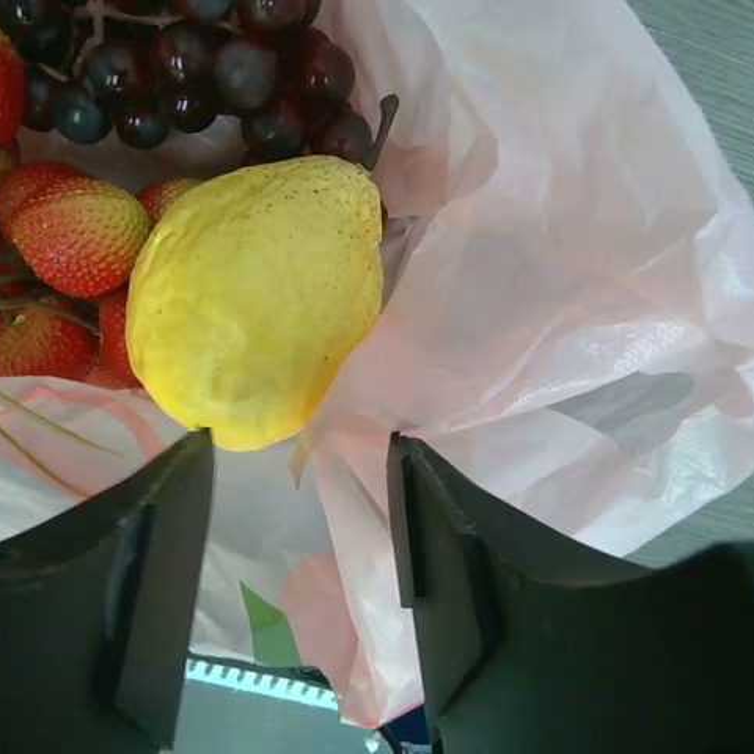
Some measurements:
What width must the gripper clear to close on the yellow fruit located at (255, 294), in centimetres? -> roughly 6.2cm
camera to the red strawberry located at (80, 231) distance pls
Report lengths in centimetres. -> The camera is 18.1cm from the red strawberry located at (80, 231).
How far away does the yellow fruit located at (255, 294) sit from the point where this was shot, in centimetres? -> The yellow fruit located at (255, 294) sits about 15.3cm away.
